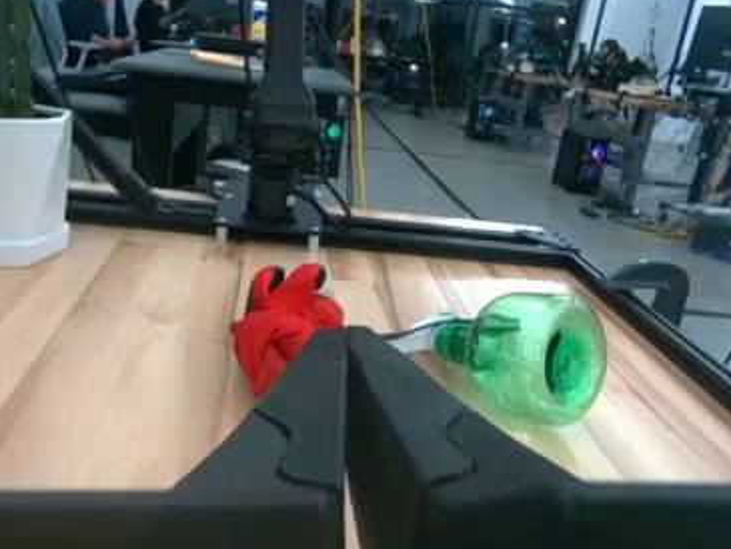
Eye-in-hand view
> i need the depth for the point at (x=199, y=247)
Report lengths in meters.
It's 0.700 m away.
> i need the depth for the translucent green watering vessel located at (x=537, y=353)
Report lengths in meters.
It's 0.438 m away.
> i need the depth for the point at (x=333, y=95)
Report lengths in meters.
It's 1.195 m away.
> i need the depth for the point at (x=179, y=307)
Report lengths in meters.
It's 0.554 m away.
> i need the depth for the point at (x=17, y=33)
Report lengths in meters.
It's 0.535 m away.
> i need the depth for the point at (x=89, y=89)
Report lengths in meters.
It's 1.249 m away.
